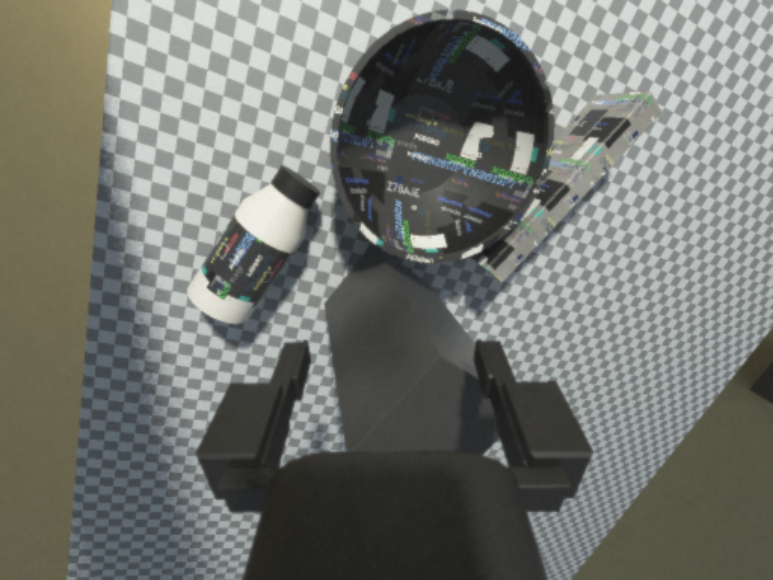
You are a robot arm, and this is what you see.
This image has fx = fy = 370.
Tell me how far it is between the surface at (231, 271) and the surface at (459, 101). 194 millimetres
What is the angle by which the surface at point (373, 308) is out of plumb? 0°
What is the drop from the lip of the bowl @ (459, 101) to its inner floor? 55 millimetres
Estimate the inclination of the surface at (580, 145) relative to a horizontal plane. 90°
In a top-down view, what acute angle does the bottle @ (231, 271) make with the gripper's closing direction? 51°
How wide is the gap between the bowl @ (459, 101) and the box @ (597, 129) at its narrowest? 12 millimetres
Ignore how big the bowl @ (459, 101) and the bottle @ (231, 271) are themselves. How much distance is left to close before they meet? 17 millimetres
